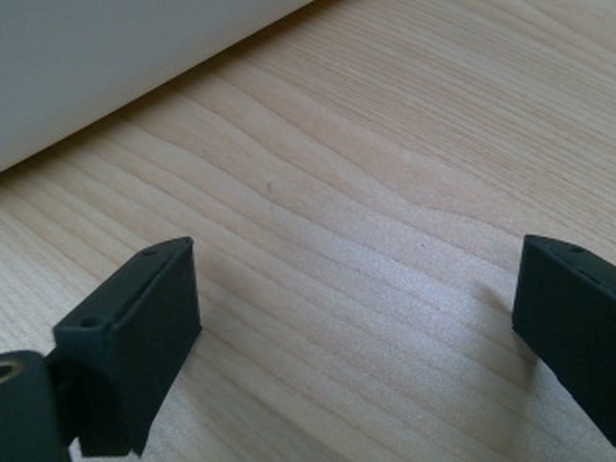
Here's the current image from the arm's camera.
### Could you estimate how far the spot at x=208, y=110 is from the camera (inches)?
The camera is 5.4 in from the spot at x=208, y=110.

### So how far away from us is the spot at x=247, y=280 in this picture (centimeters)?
Close to 10.9 cm.

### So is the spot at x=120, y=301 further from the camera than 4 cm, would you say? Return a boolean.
True

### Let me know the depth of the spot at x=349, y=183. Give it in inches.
About 4.8 in from the camera.

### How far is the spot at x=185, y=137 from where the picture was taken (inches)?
Looks like 5.2 in.

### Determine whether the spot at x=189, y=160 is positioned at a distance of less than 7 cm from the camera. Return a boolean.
False

